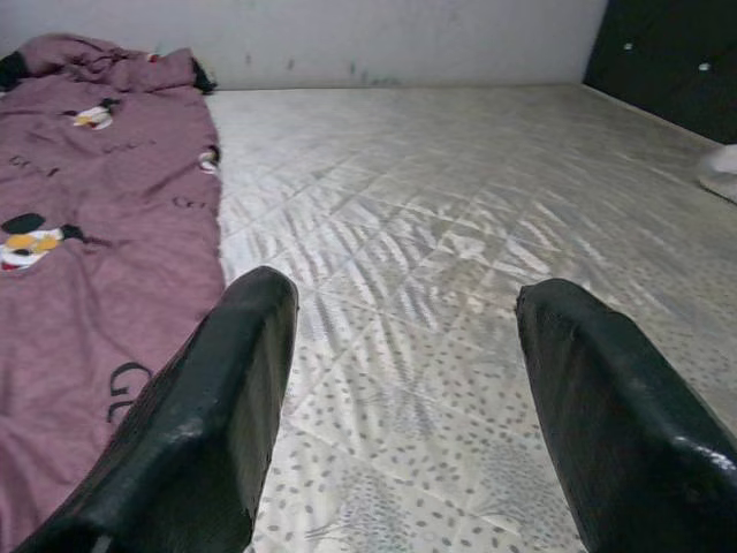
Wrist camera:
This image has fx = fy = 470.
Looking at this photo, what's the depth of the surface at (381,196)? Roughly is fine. About 871 mm from the camera.
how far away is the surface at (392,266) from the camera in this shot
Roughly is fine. Approximately 699 mm.
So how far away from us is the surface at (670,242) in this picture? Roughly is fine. Looks like 823 mm.
